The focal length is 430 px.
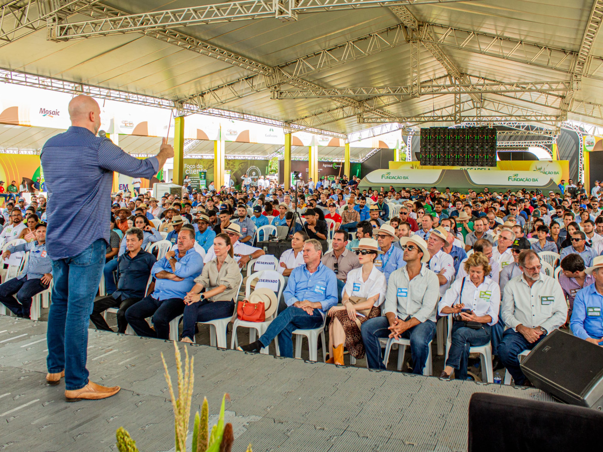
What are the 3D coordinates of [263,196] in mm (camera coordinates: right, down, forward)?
(-1155, -901, 13040)

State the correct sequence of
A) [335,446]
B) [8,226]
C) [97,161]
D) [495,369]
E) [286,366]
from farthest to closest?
[8,226]
[495,369]
[286,366]
[97,161]
[335,446]

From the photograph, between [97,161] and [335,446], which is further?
[97,161]

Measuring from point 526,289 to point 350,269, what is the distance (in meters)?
1.84

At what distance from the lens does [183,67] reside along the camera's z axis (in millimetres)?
12900

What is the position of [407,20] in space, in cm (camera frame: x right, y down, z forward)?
(290, -563, 1175)

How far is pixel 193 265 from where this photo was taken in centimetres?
409

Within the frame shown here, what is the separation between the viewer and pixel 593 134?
2304cm

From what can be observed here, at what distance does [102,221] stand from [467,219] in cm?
638

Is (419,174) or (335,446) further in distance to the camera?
(419,174)

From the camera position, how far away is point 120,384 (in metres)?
2.27

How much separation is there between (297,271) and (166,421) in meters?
2.19

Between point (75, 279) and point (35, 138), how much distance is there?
22.8 m

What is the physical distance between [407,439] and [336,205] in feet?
30.7

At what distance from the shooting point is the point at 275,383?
7.59 feet

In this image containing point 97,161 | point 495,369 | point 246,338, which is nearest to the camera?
point 97,161

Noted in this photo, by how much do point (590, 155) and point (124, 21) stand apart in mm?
28318

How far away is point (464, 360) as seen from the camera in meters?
3.21

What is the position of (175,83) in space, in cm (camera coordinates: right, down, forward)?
(-421, -477, 1438)

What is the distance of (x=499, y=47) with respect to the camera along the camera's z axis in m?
12.8

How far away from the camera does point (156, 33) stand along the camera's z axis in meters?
9.89

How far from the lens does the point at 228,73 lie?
566 inches

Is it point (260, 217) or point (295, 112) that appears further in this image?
point (295, 112)
